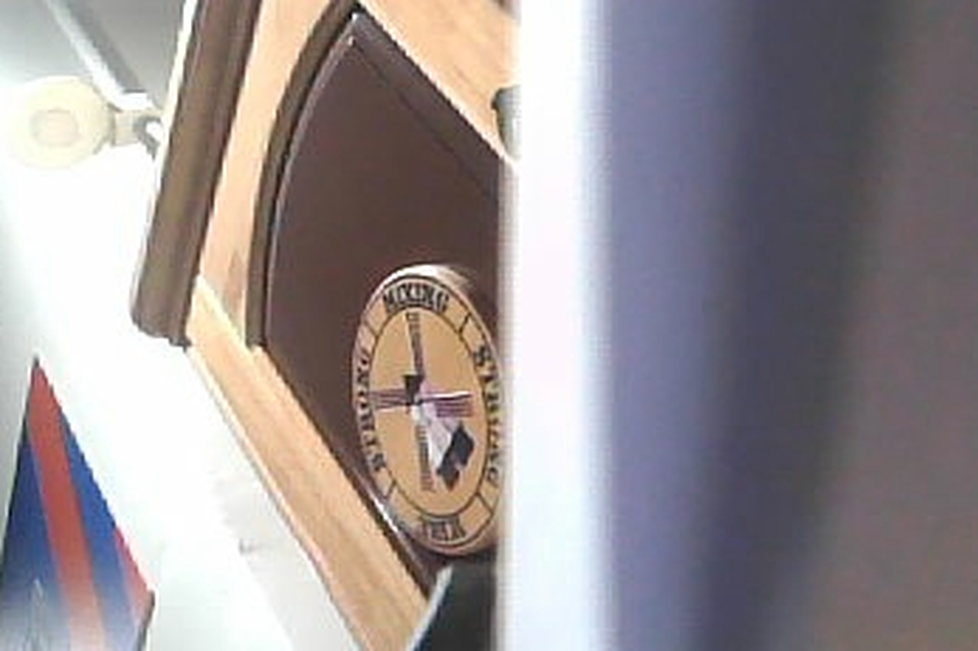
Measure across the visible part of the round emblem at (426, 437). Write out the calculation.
True size: about 16.5 cm
Edges: (426, 269), (426, 548)
Size in pixels = 548 - 269 = 279 px
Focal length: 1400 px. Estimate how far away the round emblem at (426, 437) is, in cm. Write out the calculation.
Distance from the camera = focal length * true size / size in pixels = 1400 * 16.5 / 279 = 82.8 cm
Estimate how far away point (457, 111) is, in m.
0.789
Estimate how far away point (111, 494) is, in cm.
144.9
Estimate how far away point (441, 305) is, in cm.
81.6
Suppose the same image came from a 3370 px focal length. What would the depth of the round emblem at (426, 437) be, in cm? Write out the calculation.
Distance from the camera = focal length * true size / size in pixels = 3370 * 16.5 / 279 = 199.3 cm
